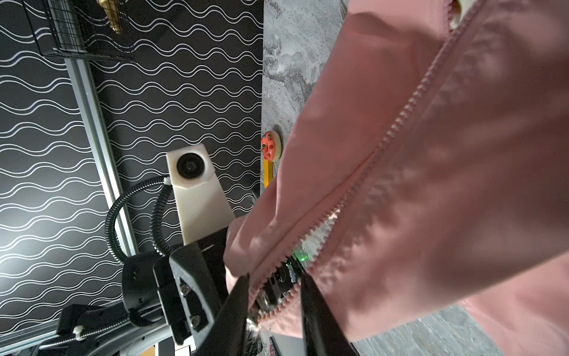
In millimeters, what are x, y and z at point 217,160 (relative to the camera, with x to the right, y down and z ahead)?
(-173, -38, 610)

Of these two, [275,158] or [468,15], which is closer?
[468,15]

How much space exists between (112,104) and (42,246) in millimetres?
385

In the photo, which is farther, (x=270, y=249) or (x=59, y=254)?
(x=59, y=254)

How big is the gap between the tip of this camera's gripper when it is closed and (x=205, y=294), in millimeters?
51

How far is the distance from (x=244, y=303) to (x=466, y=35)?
155 millimetres

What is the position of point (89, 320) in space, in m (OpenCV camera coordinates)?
(-0.273, 0.204, 0.293)

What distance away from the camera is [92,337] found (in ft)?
0.923

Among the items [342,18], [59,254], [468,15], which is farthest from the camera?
[59,254]

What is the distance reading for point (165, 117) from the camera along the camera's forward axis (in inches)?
20.23

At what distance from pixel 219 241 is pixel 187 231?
0.109ft

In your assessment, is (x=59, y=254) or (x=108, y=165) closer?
(x=108, y=165)

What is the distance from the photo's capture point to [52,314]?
566mm

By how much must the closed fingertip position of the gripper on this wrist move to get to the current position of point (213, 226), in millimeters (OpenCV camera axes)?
(-55, -4, 91)

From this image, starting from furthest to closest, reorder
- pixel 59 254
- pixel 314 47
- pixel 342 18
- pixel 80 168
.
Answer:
pixel 59 254, pixel 80 168, pixel 314 47, pixel 342 18

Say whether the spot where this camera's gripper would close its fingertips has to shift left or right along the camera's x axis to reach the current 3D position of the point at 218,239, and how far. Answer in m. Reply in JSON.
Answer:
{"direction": "left", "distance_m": 0.046}

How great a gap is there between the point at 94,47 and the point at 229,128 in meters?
0.322

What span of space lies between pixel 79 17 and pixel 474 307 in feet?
2.321

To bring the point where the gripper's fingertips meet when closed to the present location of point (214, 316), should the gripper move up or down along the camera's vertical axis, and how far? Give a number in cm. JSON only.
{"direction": "down", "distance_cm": 2.6}

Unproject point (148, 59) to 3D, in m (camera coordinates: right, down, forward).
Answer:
(-0.291, -0.247, 0.460)

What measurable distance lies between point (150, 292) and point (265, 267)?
17.6 cm

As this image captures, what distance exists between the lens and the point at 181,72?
495 millimetres

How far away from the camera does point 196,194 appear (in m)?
0.177

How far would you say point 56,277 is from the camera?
1.759 feet

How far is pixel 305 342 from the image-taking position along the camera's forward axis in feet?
0.264

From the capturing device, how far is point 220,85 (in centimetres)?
54.0

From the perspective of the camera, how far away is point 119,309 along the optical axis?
29.8 centimetres
